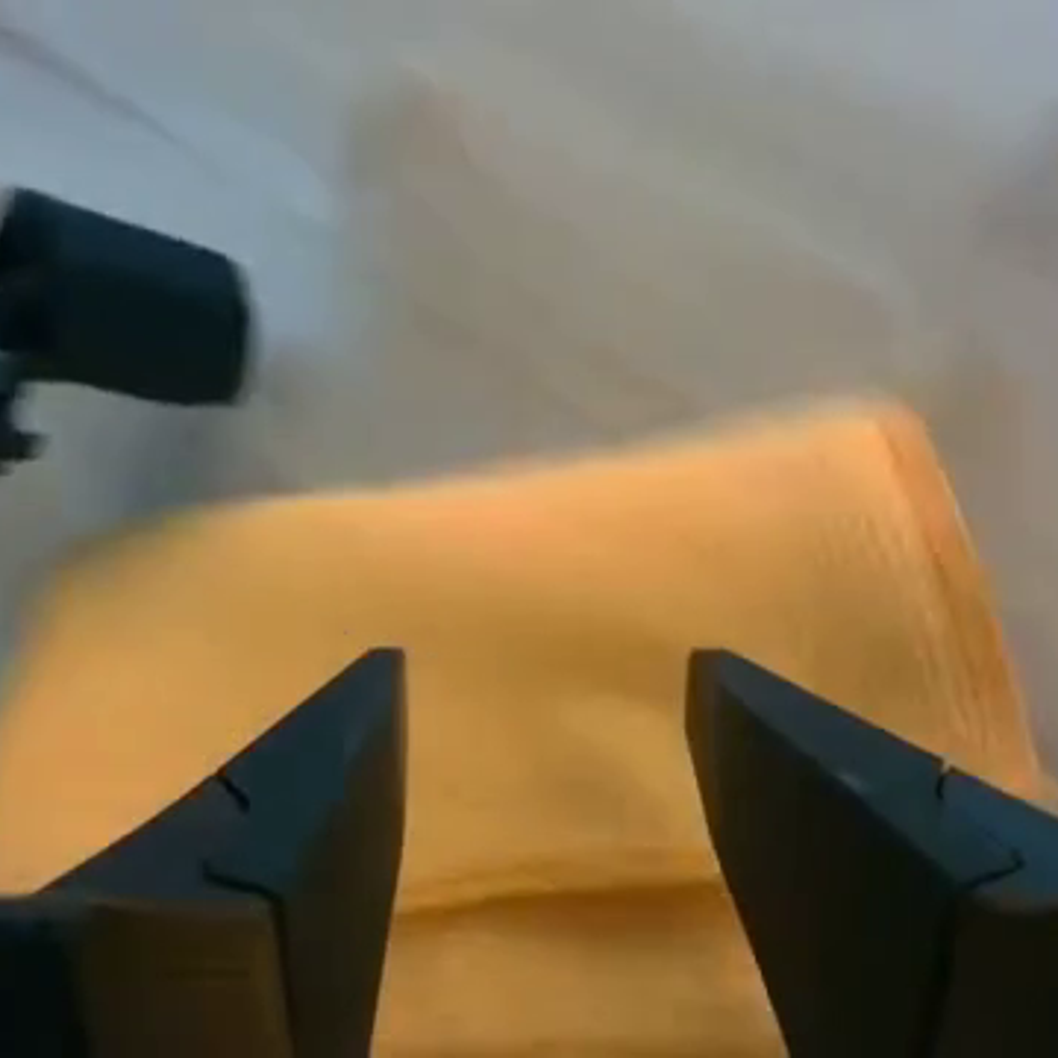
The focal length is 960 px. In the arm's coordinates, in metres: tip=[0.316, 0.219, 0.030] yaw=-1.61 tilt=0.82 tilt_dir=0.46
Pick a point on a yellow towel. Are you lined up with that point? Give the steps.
Yellow towel: at (762, 542)
Where the gripper would land if lowered straight down: (672, 732)
Error right in the picture ≈ 0.016 m
Error up in the picture ≈ 0.027 m
Picture right, in the arm's axes = (cos(yaw), sin(yaw)) = (cos(-1.61), sin(-1.61)) = (-0.039, -0.999)
Picture up, in the arm's axes = (-sin(yaw), cos(yaw)) = (0.999, -0.039)
Move = error right × picture right + error up × picture up = 0.016 × (-0.039, -0.999) + 0.027 × (0.999, -0.039) = (0.026, -0.017) m
Target = tip + move = (0.316, 0.219) + (0.026, -0.017) = (0.342, 0.202) m
Distance to move = √(0.026² + (-0.017)²) = 0.031 m
Lined up (within 0.02 m)? 0.031 ≥ 0.02, so no
